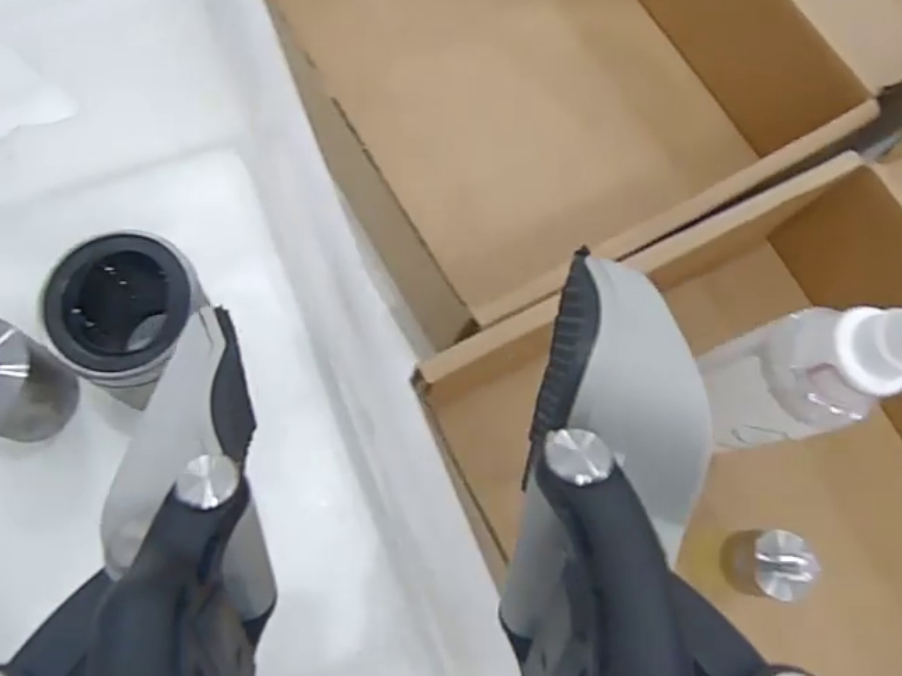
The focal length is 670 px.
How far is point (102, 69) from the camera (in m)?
0.250
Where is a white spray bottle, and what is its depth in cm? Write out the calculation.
Pixel: (815, 370)
Endpoints: (826, 308), (854, 421)
Size in pixels = sqrt((854 - 826)^2 + (421 - 308)^2) = 116 px
Physical size: about 3.6 cm
Distance from the camera = focal length * physical size / size in pixels = 670 * 3.6 / 116 = 20.8 cm
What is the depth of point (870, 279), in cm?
28.9
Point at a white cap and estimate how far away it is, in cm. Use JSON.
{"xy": [884, 344], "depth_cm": 17.8}
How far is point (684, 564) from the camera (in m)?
0.276
